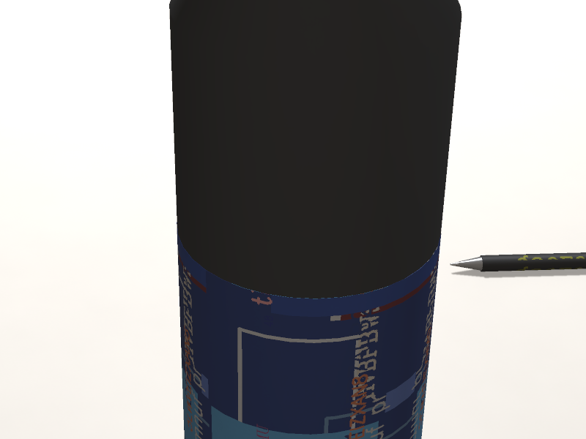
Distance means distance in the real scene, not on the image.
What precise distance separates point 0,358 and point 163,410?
8.9 centimetres

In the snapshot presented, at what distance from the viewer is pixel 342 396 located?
407mm

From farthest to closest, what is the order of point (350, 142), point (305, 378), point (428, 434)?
point (428, 434) → point (305, 378) → point (350, 142)

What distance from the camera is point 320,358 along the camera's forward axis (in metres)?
0.397

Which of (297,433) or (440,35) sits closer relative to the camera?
(440,35)

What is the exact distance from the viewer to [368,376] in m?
0.407

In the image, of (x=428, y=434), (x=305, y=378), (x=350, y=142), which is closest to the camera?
(x=350, y=142)

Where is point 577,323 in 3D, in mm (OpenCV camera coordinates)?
(144, 53, 637)

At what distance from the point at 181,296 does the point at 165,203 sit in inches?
12.10

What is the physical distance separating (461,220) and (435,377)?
0.144 meters

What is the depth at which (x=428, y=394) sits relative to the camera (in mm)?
588

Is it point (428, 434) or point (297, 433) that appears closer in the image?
point (297, 433)

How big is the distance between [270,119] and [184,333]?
0.104m

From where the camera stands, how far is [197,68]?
362 mm

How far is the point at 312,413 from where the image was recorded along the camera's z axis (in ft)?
1.341

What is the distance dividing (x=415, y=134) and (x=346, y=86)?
0.102ft

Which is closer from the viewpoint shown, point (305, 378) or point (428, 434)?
point (305, 378)

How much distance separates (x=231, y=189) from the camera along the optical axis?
37.3 centimetres

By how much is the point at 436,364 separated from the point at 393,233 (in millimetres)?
238

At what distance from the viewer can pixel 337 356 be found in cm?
39.8

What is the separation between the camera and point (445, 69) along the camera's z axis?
36.8cm

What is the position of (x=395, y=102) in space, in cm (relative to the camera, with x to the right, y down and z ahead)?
(2.9, -3.3, 35.6)

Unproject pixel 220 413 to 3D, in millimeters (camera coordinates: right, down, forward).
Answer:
(-24, 65, 422)
